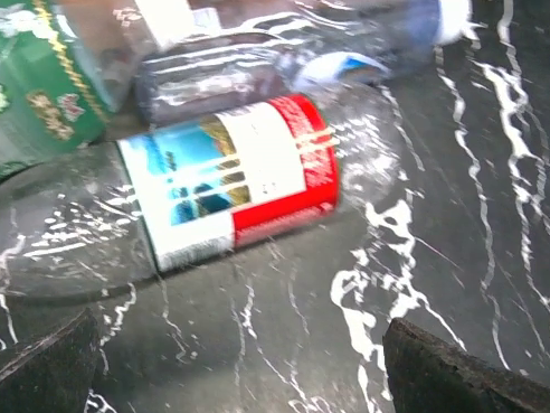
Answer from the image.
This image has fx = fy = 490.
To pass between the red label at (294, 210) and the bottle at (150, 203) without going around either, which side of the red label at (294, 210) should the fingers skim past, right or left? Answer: Left
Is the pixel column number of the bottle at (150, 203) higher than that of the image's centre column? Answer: No
